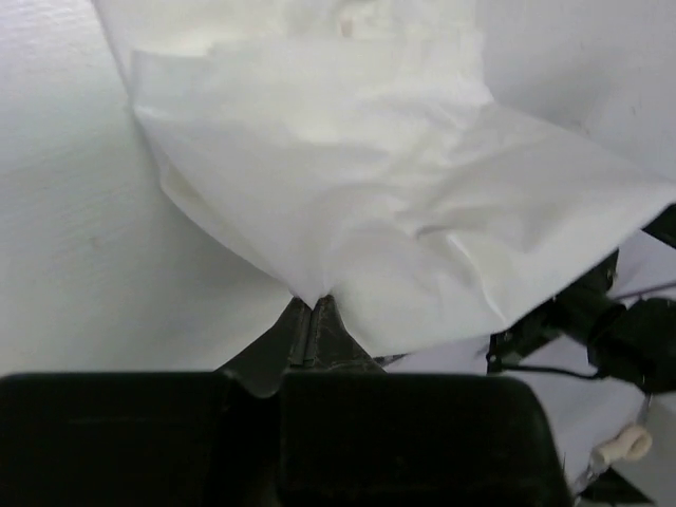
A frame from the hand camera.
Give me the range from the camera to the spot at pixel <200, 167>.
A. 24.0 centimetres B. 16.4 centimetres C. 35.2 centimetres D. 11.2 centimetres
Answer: A
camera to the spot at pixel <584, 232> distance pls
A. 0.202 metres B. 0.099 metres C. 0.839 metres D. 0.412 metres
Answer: A
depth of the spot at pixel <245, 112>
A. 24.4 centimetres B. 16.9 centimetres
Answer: A
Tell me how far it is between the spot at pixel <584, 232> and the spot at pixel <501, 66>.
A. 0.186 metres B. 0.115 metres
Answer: A
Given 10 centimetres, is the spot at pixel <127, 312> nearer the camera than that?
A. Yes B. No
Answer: B
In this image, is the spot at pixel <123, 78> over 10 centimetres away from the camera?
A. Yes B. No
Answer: A
